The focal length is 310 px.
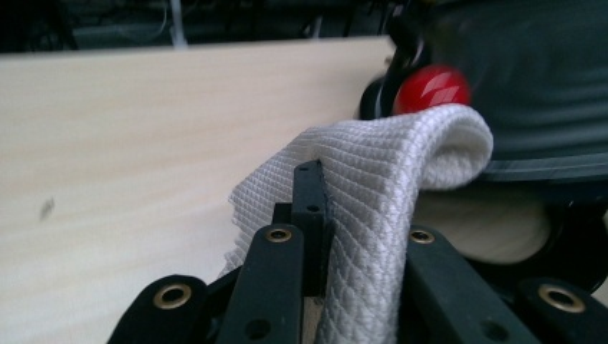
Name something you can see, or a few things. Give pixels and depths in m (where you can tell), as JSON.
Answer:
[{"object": "red ball", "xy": [432, 86]}, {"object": "cloth", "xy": [373, 172], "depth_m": 0.084}]

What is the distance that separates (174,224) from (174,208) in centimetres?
1.4

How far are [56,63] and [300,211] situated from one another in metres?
0.395

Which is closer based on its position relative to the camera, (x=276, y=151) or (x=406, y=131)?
(x=406, y=131)

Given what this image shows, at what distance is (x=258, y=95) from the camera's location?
36.1 cm

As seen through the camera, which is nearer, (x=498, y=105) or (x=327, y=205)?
(x=327, y=205)

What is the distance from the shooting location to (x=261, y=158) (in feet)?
0.967

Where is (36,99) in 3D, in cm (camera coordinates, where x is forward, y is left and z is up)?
(29.6, 25.6, 7.0)

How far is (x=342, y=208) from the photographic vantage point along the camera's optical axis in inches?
3.39

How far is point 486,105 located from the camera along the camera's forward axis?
188 mm

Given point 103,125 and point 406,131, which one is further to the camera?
point 103,125

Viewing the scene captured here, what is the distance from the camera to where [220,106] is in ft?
1.101

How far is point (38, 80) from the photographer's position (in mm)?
314

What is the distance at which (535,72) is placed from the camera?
19.6cm

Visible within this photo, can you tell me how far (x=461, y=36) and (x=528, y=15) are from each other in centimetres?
6.5

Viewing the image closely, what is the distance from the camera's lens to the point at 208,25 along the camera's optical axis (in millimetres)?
1736

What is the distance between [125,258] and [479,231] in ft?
0.952

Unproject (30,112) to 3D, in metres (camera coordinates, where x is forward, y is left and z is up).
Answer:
(0.284, 0.251, 0.055)
